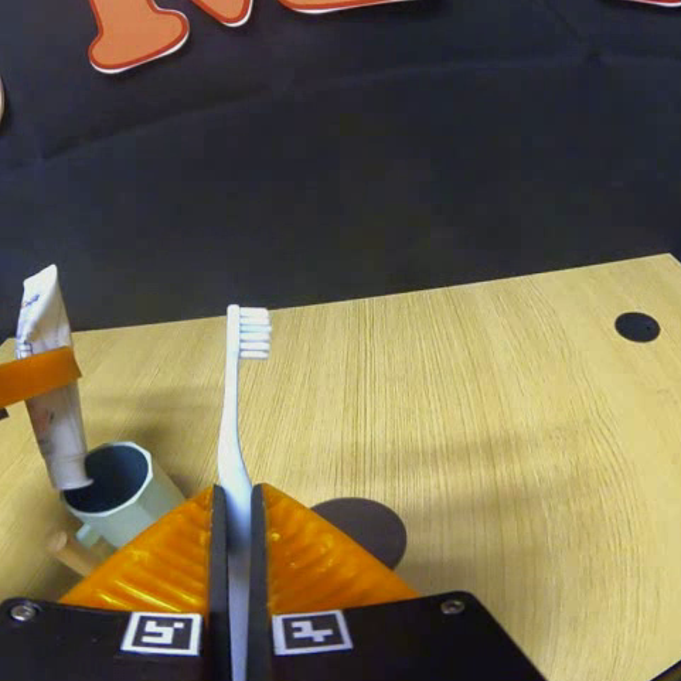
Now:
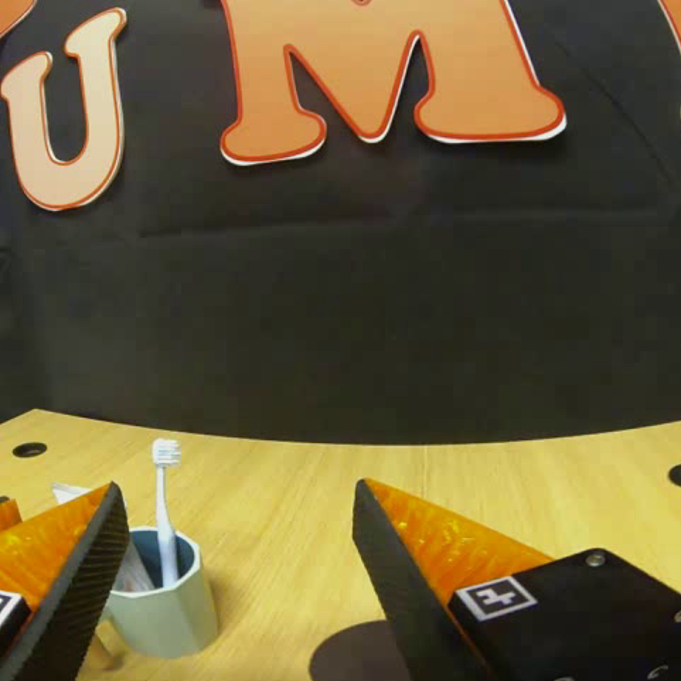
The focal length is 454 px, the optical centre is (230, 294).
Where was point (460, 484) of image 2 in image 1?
[401, 338]
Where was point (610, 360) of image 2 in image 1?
[531, 205]
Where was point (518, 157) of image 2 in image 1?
[396, 19]
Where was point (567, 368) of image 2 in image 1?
[486, 216]
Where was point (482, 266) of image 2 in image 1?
[375, 128]
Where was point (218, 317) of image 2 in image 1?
[139, 217]
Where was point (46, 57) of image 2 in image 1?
out of view
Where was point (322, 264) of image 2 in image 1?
[218, 149]
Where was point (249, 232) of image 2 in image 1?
[142, 134]
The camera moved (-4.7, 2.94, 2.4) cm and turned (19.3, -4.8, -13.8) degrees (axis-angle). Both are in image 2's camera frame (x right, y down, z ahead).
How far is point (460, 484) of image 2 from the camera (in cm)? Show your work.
Match in image 1: (401, 338)
Lens distortion: too large to triangulate
Estimated depth ≈ 40.2 cm
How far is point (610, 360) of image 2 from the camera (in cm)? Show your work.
Match in image 1: (531, 205)
Lens distortion: too large to triangulate
Estimated depth ≈ 36.5 cm
